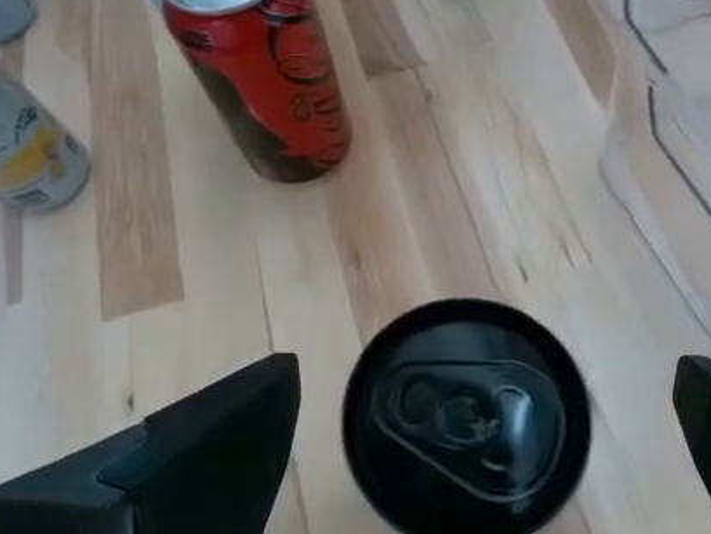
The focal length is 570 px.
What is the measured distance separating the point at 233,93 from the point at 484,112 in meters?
0.153

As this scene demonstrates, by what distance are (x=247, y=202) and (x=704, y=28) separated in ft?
1.022

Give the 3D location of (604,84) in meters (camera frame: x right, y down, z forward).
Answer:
(0.155, -0.114, 0.337)

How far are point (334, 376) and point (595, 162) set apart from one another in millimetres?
191

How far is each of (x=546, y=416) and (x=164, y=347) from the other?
0.244m

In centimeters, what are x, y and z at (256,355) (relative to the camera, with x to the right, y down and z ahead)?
(-5.0, 4.6, 30.4)

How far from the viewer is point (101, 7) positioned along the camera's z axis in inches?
17.39

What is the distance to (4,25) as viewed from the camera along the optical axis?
16.94 inches

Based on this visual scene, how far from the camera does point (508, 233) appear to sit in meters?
0.306

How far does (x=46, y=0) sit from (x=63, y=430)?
324 mm

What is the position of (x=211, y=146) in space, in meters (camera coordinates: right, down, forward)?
(-0.087, -0.074, 0.369)

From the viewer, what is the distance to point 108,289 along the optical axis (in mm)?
338

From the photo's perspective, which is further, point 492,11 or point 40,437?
point 492,11

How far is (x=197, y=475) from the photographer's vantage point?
0.073m

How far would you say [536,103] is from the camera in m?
0.340

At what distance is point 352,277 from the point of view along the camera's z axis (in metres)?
0.313

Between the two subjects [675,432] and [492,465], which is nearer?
[492,465]

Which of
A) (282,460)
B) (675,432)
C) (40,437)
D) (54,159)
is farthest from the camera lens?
(54,159)

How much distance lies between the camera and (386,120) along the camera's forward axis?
354 millimetres

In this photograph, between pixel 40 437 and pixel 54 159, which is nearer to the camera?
pixel 40 437

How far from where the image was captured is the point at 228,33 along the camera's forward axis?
24.6 cm

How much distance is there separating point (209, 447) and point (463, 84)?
325 millimetres

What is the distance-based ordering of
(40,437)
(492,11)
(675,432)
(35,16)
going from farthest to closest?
(35,16)
(492,11)
(40,437)
(675,432)
